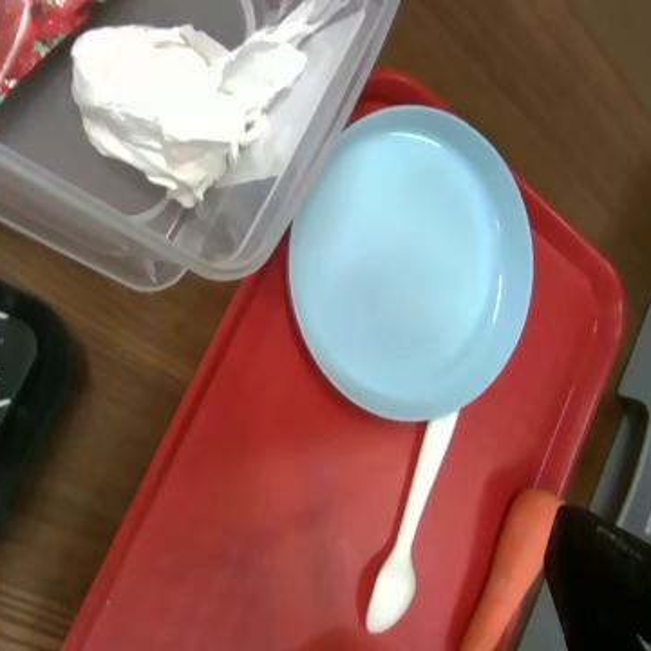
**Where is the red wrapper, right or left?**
left

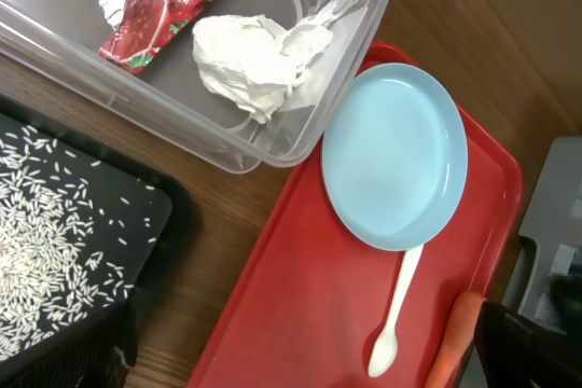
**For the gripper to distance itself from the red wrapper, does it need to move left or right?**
right

